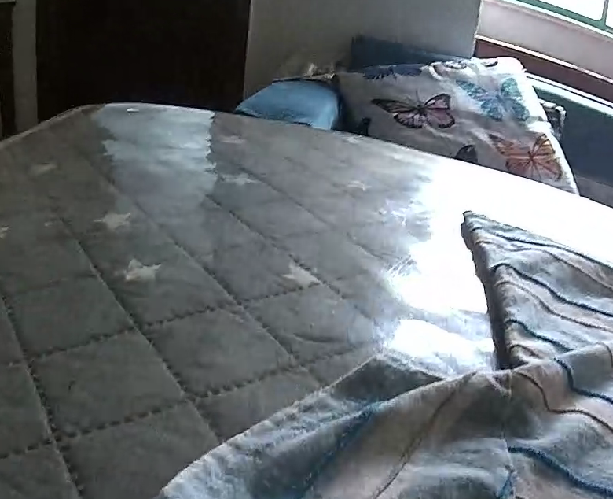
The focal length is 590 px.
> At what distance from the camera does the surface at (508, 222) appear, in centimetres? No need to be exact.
It's 48 centimetres away.
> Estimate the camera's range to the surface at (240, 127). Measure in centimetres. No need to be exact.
I'd say 61 centimetres.
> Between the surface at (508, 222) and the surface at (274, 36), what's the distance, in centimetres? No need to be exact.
It comes to 171 centimetres.
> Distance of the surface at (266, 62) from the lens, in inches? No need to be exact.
It's about 80 inches away.
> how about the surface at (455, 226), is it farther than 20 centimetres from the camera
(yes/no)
yes
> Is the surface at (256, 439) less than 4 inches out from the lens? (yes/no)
no
